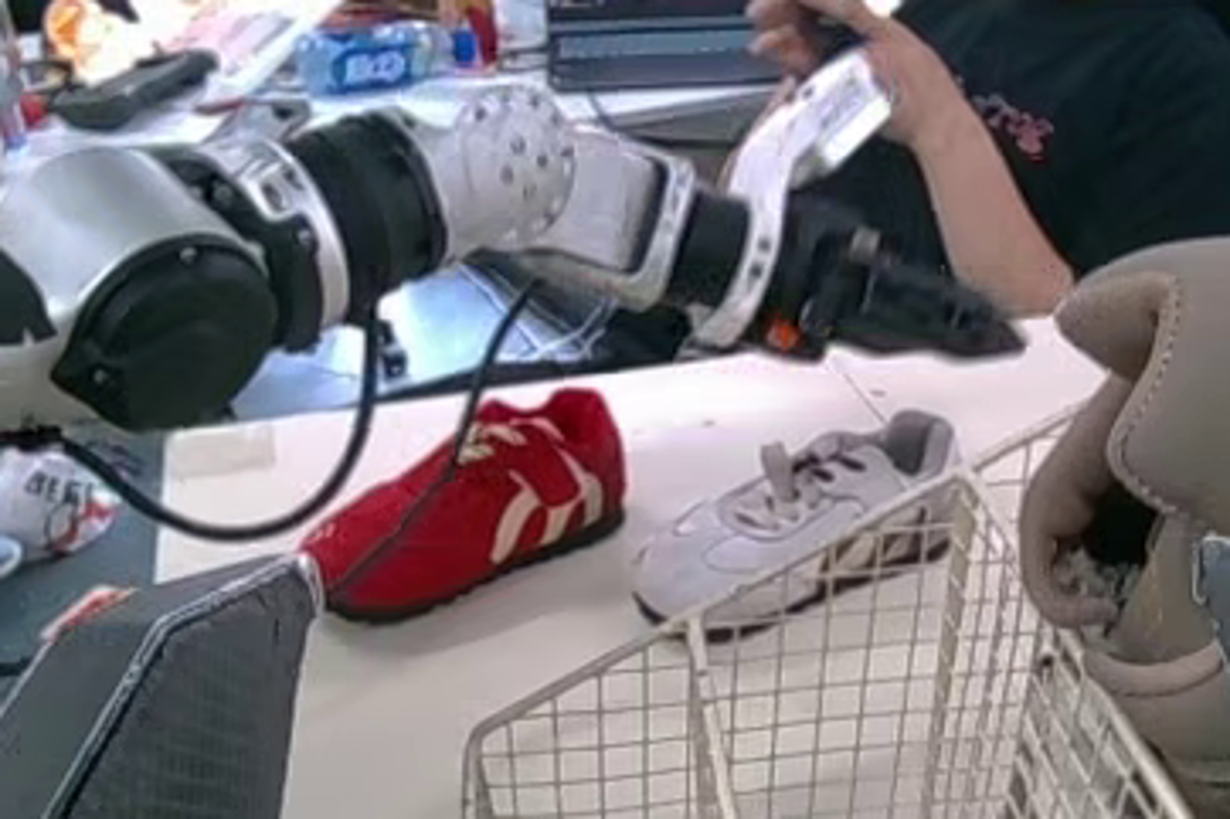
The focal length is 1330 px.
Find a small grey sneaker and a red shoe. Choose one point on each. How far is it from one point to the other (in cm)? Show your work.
Small grey sneaker: at (813, 504), depth ≈ 57.5 cm
Red shoe: at (531, 494), depth ≈ 59.9 cm
Offset across the image ≈ 12.5 cm
Depth offset = 59.9 − 57.5 = 2.4 cm
Total distance = √(offset across the image² + depth offset²) = √(12.5² + 2.4²) = 12.7 cm
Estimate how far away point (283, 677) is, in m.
0.098
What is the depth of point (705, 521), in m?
0.591
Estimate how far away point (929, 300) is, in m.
0.520
